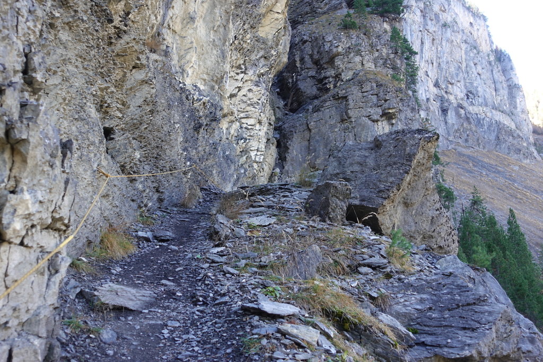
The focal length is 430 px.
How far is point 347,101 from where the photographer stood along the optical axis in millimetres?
22297

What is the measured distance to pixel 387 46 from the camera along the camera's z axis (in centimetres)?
2523

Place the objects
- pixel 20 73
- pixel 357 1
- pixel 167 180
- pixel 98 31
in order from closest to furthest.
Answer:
pixel 20 73
pixel 98 31
pixel 167 180
pixel 357 1

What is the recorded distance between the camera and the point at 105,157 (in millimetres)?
7457

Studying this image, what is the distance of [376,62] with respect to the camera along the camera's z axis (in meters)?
24.8

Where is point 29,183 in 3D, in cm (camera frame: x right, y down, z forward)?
(-179, 2, 322)

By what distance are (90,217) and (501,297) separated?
6.75 m

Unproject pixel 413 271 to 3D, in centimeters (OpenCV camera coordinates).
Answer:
(227, 144, 694)

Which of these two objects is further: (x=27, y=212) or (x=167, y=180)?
(x=167, y=180)

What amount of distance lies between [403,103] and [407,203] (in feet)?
47.3

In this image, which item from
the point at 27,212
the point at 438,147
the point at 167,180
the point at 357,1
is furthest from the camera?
the point at 438,147

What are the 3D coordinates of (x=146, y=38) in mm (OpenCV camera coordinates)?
(-2582, -2939, 8984)

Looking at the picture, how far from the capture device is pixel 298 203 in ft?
31.8

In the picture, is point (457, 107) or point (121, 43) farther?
point (457, 107)

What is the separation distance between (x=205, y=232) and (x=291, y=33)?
2067cm

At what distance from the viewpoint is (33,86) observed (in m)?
4.07

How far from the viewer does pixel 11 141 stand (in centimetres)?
312

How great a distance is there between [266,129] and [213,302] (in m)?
13.5

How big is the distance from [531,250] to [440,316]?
37.4 metres

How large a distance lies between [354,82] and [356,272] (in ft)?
58.5

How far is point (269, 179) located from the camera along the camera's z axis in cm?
1972

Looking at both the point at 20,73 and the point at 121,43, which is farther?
the point at 121,43

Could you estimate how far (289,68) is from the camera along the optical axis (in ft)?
83.1
